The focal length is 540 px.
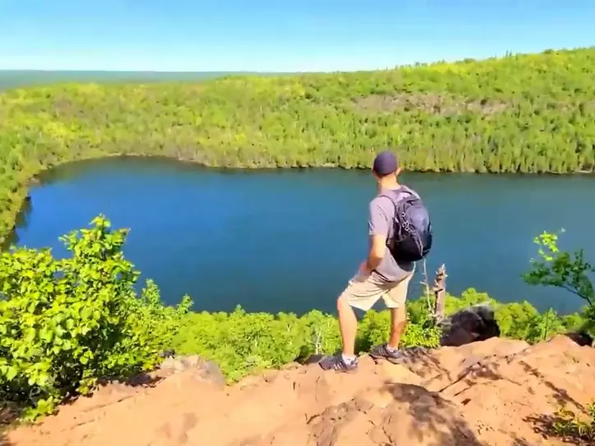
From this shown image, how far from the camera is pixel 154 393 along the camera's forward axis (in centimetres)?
449

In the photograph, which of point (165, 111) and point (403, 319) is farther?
point (165, 111)

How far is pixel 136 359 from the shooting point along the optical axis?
5.03 meters

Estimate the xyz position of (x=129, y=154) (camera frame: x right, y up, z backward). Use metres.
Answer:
(-19.75, 8.07, -65.87)

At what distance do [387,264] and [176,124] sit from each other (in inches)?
2914

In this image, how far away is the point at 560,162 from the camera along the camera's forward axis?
49122 millimetres

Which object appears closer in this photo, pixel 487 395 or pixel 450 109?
pixel 487 395

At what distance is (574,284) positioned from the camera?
5.69 metres

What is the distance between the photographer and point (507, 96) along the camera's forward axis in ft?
230

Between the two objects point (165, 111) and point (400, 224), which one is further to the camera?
point (165, 111)

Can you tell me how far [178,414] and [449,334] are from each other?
887 centimetres

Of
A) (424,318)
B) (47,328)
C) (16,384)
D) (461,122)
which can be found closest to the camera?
(47,328)

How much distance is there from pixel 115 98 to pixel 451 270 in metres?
69.5

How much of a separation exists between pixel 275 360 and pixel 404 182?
105 ft

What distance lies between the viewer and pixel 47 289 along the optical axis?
407 centimetres

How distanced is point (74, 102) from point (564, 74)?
228 ft

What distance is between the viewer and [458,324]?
1188 cm

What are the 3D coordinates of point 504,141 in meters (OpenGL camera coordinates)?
(21.22, 8.33, -54.25)

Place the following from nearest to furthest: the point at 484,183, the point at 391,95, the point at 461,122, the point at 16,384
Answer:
the point at 16,384 → the point at 484,183 → the point at 461,122 → the point at 391,95

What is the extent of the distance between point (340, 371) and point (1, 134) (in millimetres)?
62573

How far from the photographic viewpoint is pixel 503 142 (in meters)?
54.0

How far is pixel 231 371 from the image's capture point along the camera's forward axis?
10217 mm

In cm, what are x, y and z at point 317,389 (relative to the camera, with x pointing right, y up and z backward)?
(15, -119, -388)
